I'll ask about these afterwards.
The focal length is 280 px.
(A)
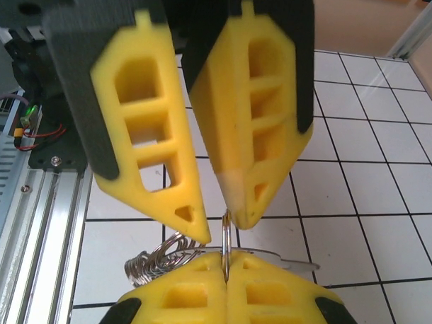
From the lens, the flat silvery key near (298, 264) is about 37.7 centimetres away.
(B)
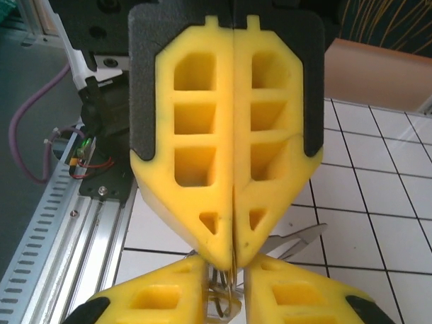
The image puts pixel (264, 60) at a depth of 7.6 centimetres.
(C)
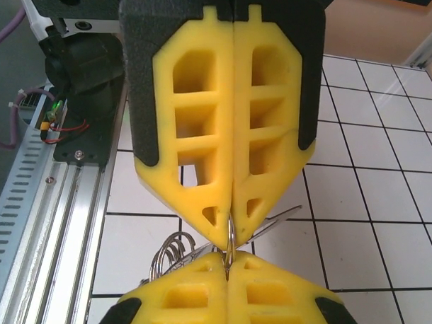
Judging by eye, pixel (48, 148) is 39.9 centimetres from the camera.
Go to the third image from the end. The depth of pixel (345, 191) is 45.5 centimetres.
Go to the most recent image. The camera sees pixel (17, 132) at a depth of 40.4 centimetres.
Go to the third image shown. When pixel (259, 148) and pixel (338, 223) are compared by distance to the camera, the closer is pixel (259, 148).
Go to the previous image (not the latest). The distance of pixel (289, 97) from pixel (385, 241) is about 49.0 centimetres.
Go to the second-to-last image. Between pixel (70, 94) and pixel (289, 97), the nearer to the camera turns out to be pixel (289, 97).
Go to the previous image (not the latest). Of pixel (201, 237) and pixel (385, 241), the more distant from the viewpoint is pixel (385, 241).
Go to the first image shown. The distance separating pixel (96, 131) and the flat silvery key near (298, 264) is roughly 37.2 centimetres.
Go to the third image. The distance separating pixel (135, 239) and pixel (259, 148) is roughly 31.5 centimetres.
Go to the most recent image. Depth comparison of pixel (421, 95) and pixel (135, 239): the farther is pixel (421, 95).
